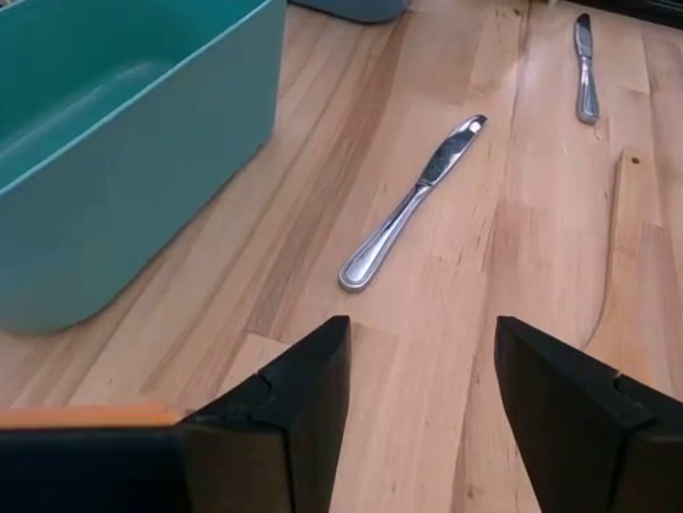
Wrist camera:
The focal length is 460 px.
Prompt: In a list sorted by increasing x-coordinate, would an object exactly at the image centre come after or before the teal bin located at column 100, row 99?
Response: after

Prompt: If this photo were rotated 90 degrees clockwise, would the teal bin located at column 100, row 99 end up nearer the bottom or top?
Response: top

